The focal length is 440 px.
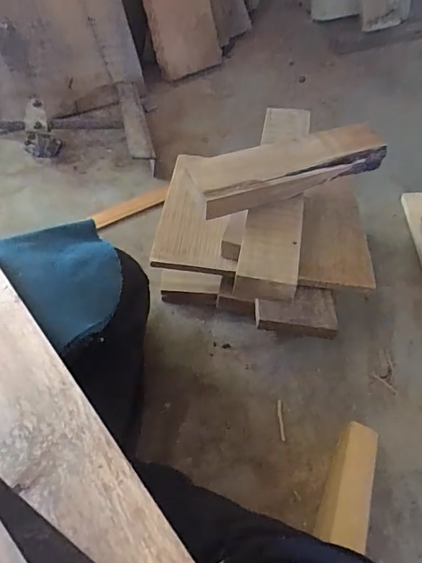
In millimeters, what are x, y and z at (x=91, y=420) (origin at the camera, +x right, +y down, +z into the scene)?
(-94, 109, 346)

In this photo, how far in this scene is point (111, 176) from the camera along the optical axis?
2.996 ft

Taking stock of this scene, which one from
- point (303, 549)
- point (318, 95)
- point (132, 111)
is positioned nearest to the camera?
point (303, 549)

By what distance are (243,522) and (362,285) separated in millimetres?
345

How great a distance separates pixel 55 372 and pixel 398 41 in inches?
50.57

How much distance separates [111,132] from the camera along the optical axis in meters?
0.950

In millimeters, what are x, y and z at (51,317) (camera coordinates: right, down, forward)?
(-161, 37, 446)

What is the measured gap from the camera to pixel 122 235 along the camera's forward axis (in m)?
0.796

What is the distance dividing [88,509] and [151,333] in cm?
40.0

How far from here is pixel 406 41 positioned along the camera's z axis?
1.192 meters

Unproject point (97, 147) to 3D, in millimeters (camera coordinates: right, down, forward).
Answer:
(-244, -289, 945)

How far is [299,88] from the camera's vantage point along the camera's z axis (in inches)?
42.60

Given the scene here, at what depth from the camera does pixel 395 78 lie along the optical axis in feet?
3.721

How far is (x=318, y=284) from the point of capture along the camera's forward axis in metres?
0.618

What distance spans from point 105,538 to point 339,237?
0.512m

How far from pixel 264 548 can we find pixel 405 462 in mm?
315

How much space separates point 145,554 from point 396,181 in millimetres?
880

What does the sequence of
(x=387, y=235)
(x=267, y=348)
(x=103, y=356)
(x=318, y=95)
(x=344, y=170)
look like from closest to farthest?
(x=103, y=356), (x=344, y=170), (x=267, y=348), (x=387, y=235), (x=318, y=95)

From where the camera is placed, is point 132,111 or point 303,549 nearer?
point 303,549

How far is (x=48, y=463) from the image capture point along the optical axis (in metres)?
0.323

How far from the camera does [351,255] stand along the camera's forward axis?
64.5 centimetres

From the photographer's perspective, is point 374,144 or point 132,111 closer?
point 374,144

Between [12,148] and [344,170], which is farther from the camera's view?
[12,148]
